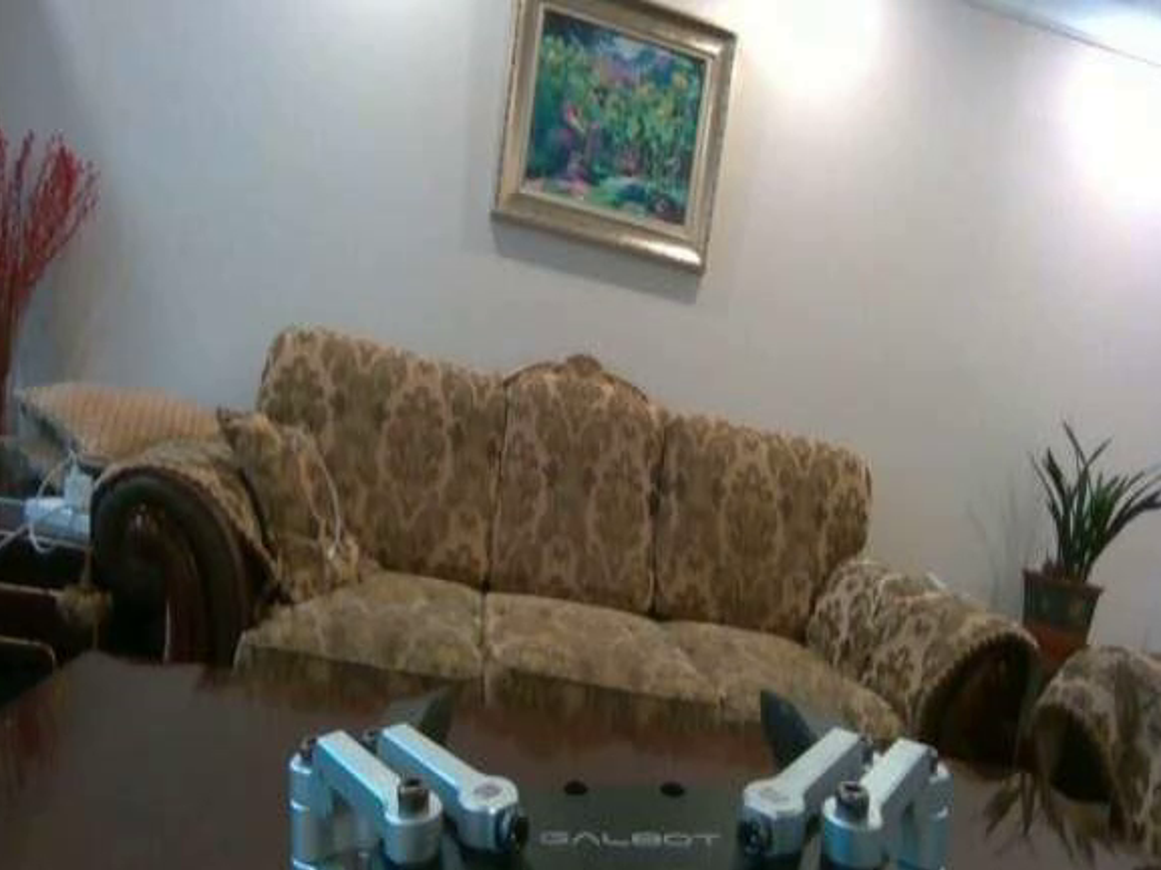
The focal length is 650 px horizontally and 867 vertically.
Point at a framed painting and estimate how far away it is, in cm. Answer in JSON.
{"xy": [618, 81], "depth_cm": 227.6}
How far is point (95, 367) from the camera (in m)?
2.10
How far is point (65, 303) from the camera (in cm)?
208.8
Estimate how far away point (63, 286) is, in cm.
208.5
